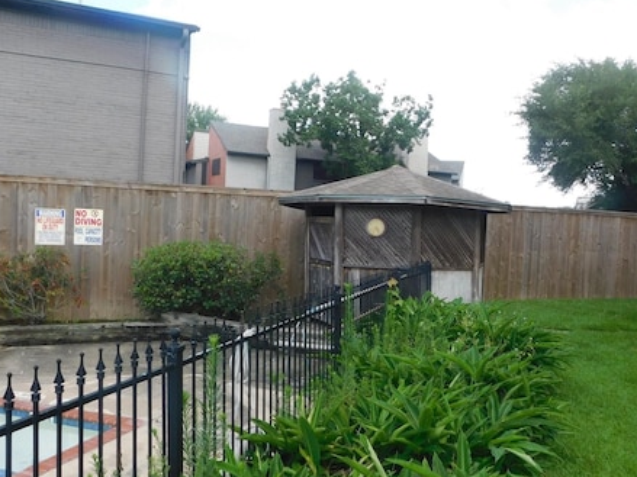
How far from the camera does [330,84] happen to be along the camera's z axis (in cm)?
2740

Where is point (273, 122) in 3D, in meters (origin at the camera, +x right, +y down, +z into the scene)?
(-1.99, -5.18, 28.66)

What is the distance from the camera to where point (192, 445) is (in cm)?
307

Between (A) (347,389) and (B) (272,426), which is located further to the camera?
(A) (347,389)

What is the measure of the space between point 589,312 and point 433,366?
7.89m

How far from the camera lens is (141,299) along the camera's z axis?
1054 centimetres

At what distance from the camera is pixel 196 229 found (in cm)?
1114

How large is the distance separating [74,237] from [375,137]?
1907 cm

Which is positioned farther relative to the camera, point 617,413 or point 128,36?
point 128,36

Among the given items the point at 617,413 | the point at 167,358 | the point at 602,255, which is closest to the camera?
the point at 167,358

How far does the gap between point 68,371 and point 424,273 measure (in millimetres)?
4765

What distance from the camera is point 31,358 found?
8609 mm

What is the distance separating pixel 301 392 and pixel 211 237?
674 centimetres

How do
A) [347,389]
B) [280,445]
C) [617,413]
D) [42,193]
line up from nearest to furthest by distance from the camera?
[280,445] → [347,389] → [617,413] → [42,193]

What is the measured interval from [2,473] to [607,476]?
4.43 metres

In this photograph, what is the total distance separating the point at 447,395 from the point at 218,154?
2718cm

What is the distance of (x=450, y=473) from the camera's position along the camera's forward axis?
3272mm

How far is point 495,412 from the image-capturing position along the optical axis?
436 cm

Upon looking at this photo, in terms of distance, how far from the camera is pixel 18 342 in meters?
9.43

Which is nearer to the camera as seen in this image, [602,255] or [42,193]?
[42,193]

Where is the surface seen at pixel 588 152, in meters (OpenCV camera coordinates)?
(12.05, -3.82, 28.01)

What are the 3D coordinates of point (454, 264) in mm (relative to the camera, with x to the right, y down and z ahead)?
(2071, 396, 9589)

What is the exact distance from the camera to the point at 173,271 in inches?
393
